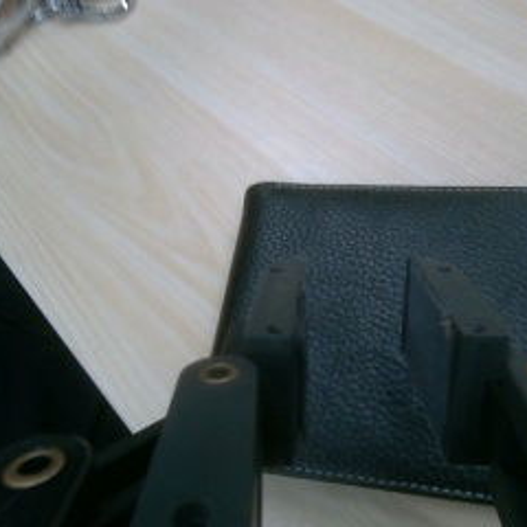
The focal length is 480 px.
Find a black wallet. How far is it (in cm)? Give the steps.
Position in the image: (354, 229)
Edge pixels: (399, 491), (404, 188)
Size in the image = √((404 - 399)² + (491 - 188)²) = 303 px
Actual size ≈ 9.6 cm
Distance = focal length × actual size / size in the image = 480 × 9.6 / 303 = 15.2 cm
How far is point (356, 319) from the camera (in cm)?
15.1
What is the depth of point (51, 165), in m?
0.225
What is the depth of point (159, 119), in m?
0.221
